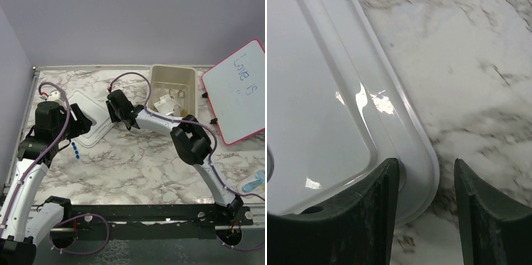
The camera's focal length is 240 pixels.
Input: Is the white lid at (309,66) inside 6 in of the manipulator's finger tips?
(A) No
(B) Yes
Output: (B) Yes
